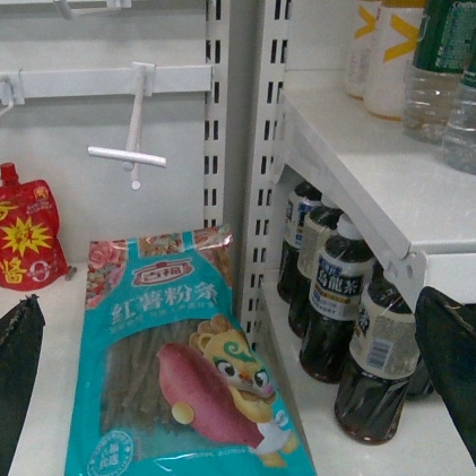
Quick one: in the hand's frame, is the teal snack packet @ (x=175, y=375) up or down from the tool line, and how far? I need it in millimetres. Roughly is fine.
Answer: Down 267 mm.
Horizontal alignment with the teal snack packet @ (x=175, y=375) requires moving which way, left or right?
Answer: Left.
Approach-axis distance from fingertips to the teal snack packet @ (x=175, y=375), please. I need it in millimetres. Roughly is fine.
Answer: 208 mm.
